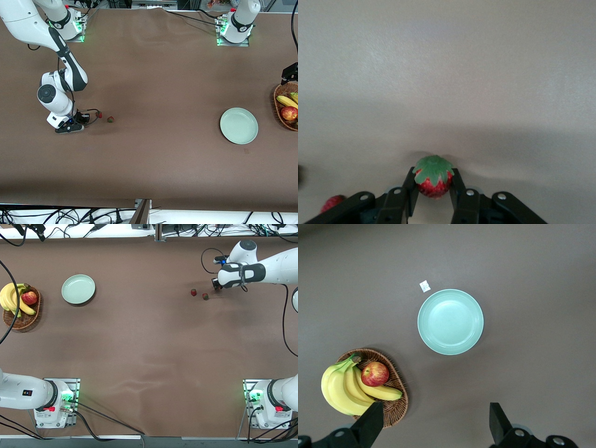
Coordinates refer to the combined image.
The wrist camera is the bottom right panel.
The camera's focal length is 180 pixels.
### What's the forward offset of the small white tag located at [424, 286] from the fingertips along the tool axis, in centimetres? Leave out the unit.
39.7

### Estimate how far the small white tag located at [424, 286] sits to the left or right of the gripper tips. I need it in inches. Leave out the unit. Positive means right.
-2.5

